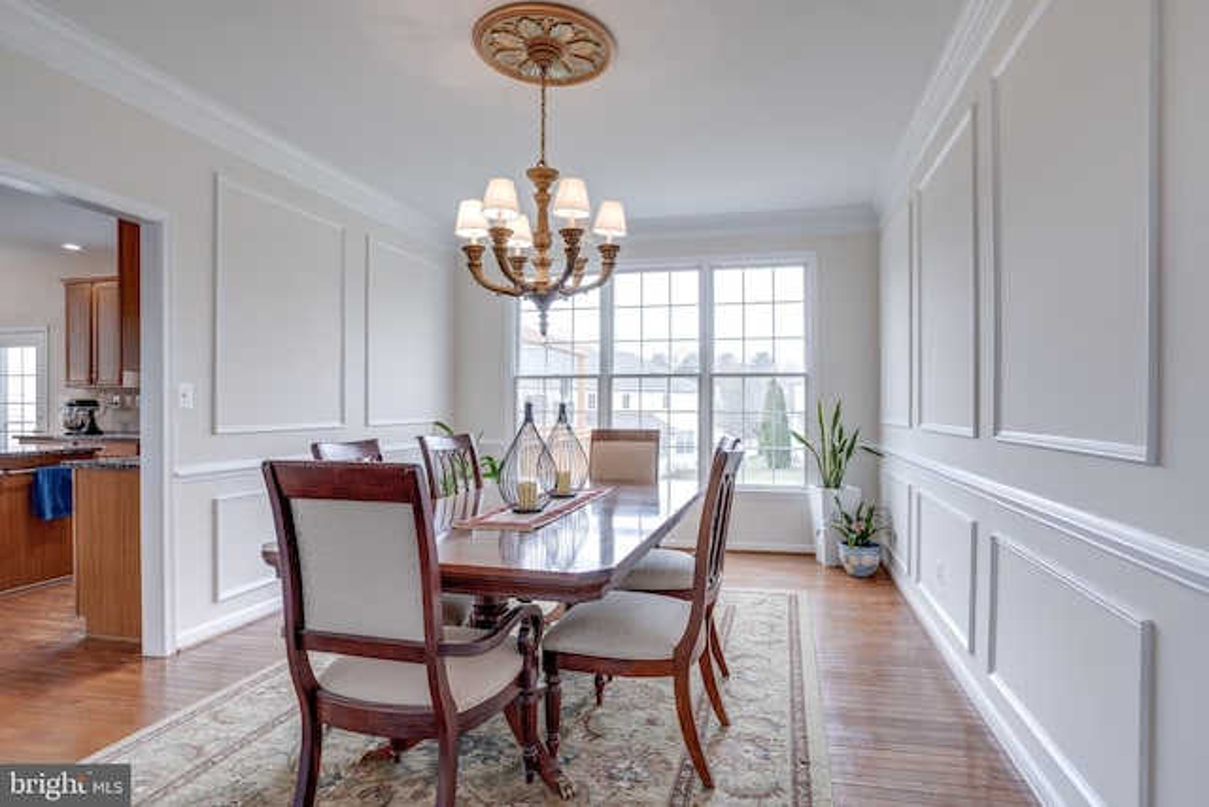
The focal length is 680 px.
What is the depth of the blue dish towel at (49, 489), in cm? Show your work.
Endpoints: (51, 465), (51, 520)
Real size ≈ 35.3 cm
Apparent size = 520 - 465 = 55 px
Depth = focal length · real size / apparent size = 680 · 35.3 / 55 = 436.4 cm
